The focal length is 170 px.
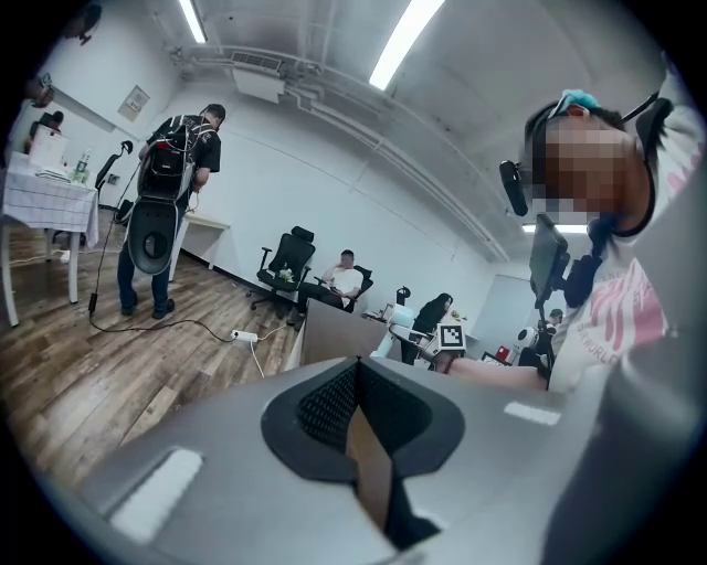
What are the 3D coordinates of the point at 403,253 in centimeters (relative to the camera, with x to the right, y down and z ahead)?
(83.9, -42.5, 287.1)

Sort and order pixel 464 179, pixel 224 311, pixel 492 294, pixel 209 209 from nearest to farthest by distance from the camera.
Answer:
pixel 224 311
pixel 209 209
pixel 464 179
pixel 492 294

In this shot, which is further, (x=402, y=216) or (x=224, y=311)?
(x=402, y=216)

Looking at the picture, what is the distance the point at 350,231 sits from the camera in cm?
257.6

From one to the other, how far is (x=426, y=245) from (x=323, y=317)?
114.20 inches

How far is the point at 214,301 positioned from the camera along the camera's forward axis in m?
1.456

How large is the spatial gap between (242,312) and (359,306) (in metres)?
1.763

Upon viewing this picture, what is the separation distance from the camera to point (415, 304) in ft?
9.993

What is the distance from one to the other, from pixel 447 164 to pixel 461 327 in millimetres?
3468

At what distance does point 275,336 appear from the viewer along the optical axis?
153.3cm

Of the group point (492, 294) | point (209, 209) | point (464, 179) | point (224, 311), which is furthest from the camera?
point (492, 294)

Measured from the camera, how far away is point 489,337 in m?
2.903

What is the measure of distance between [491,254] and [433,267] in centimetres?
205.7

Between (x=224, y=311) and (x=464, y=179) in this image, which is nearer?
(x=224, y=311)

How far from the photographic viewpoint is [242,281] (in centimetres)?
225.5

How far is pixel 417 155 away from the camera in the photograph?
251.5 cm

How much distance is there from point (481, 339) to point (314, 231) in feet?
13.280

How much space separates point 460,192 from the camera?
2813 millimetres

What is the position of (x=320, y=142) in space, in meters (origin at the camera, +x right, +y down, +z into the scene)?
(-0.572, -2.172, 2.229)

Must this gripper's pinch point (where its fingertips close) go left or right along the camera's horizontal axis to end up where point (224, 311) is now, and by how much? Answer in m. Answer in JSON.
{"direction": "left", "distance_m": 1.341}

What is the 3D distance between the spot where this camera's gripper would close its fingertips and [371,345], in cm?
48.0

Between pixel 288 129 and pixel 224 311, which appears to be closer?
pixel 224 311

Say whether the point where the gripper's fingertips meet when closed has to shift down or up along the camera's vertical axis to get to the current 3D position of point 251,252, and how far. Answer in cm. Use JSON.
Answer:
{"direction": "up", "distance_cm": 42.7}

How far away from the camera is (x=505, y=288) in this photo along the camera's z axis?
9.908 ft

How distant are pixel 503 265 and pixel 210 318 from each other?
17.446 ft

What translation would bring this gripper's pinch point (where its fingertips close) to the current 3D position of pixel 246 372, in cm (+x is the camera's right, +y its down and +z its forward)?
(-75.7, 60.1, 81.8)

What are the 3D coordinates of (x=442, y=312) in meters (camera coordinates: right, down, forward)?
(1.178, 0.491, 2.108)
